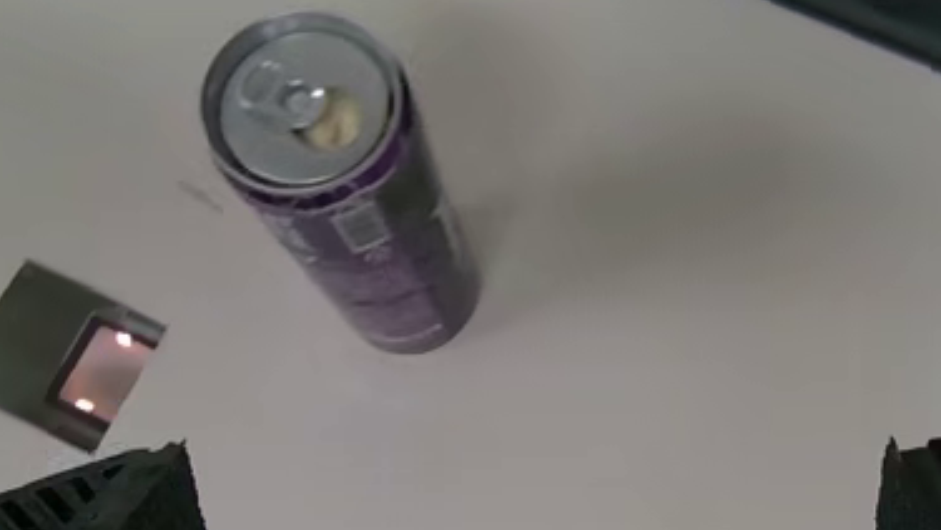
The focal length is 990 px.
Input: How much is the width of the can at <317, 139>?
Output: 0.049 meters
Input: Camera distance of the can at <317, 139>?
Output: 0.260 meters
